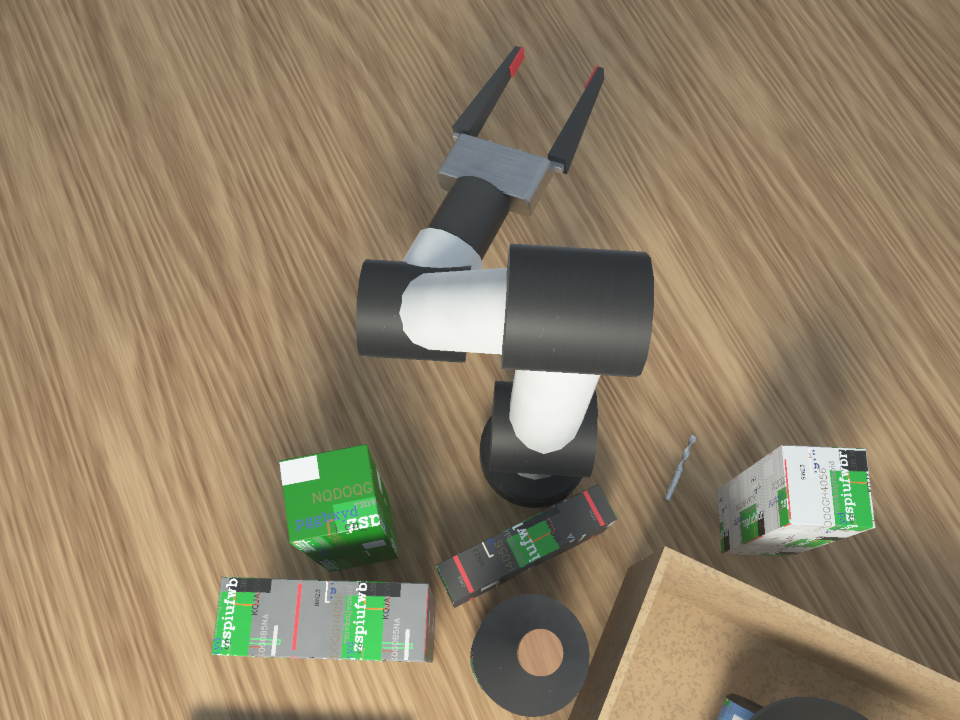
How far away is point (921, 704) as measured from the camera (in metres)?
0.809

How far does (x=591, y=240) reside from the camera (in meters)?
1.023

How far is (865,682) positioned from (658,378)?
0.369 m

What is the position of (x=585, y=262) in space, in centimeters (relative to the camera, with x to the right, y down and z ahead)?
(7.2, -6.6, 57.5)

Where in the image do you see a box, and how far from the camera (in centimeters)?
(338, 508), 68.4 centimeters

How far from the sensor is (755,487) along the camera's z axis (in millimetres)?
800

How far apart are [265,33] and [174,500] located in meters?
0.620

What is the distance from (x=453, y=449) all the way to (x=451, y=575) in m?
0.168

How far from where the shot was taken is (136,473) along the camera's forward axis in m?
0.915

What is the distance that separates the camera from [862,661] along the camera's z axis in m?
0.756

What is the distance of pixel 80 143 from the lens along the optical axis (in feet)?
3.457

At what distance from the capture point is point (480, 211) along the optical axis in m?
0.788

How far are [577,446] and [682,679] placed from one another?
0.901 ft

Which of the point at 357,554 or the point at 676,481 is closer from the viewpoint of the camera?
the point at 357,554

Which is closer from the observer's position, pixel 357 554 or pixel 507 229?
pixel 357 554

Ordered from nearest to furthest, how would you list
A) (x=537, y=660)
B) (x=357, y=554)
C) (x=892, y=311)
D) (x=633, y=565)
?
(x=537, y=660) < (x=357, y=554) < (x=633, y=565) < (x=892, y=311)

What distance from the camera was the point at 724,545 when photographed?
0.888 m

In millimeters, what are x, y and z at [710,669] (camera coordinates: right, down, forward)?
(233, 313, 856)
